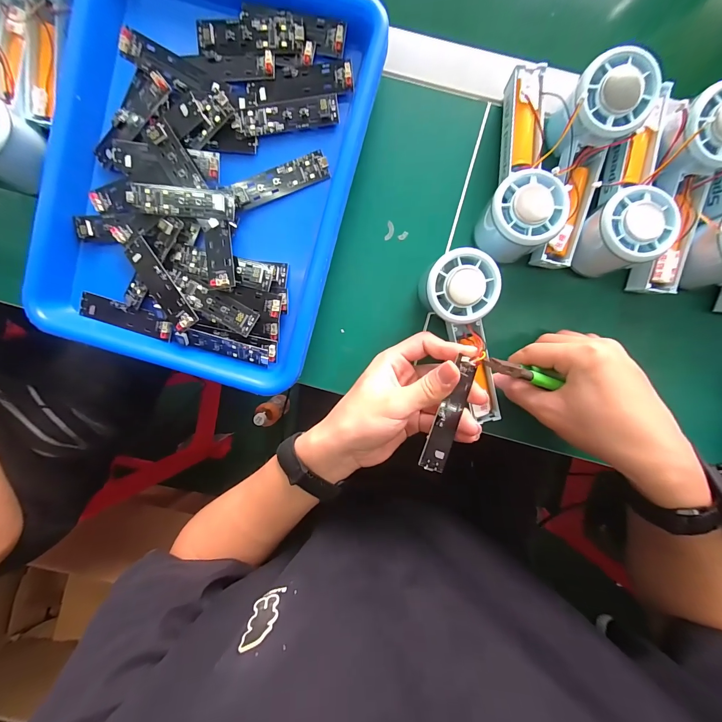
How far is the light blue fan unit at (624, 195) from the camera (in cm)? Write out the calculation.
Opposite edges: (671, 83), (605, 274)
Real span ≈ 17.1 cm
Span in the image = √((671 − 605)² + (274 − 83)²) = 202 px
Focal length ≈ 330 px
Depth = focal length × real span ÷ span in the image = 330 × 17.1 ÷ 202 = 27.9 cm
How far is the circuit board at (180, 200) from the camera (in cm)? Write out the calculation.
Opposite edges: (125, 197), (236, 206)
Real span ≈ 9.7 cm
Span in the image = √((236 − 125)² + (206 − 197)²) = 111 px
Depth = focal length × real span ÷ span in the image = 330 × 9.7 ÷ 111 = 28.8 cm
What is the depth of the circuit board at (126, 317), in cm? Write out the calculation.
Opposite edges: (80, 302), (173, 331)
Real span ≈ 9.2 cm
Span in the image = √((173 − 80)² + (331 − 302)²) = 97 px
Depth = focal length × real span ÷ span in the image = 330 × 9.2 ÷ 97 = 31.3 cm
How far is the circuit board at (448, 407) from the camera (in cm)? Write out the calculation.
Opposite edges: (469, 360), (429, 471)
Real span ≈ 9.1 cm
Span in the image = √((469 − 429)² + (471 − 360)²) = 118 px
Depth = focal length × real span ÷ span in the image = 330 × 9.1 ÷ 118 = 25.4 cm
